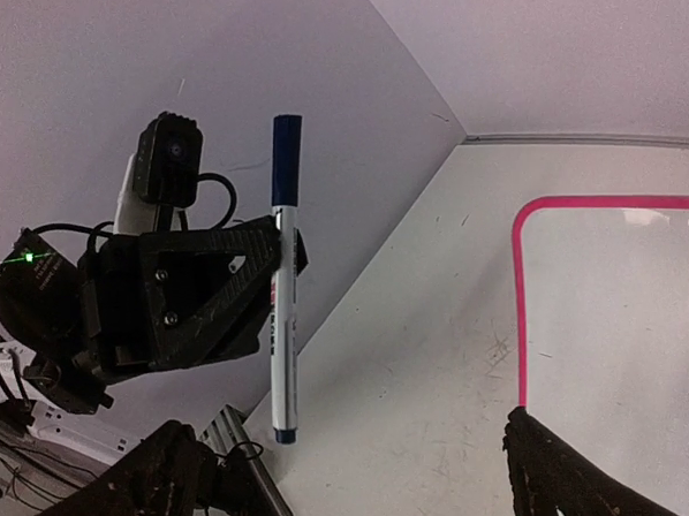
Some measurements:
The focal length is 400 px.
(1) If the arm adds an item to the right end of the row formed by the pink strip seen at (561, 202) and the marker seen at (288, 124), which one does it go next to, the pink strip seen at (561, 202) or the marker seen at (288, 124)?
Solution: the pink strip
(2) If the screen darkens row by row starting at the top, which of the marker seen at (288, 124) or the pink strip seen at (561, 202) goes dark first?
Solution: the marker
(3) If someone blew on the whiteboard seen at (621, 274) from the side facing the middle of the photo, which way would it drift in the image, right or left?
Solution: right
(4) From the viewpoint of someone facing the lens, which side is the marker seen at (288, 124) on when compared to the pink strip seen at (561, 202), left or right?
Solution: right
